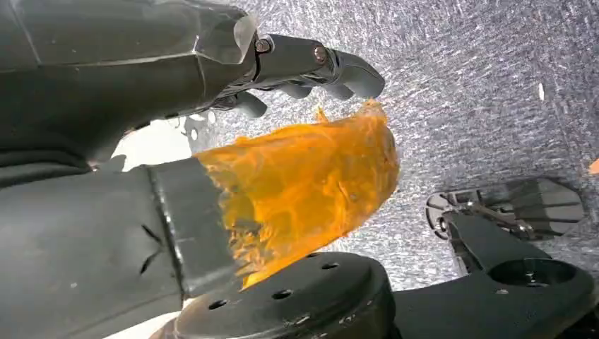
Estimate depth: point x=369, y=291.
0.131 meters.
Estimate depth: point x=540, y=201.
0.444 meters.
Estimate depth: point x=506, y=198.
0.472 meters.
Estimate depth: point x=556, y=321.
0.144 meters.
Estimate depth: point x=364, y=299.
0.126 meters.
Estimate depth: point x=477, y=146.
0.505 meters.
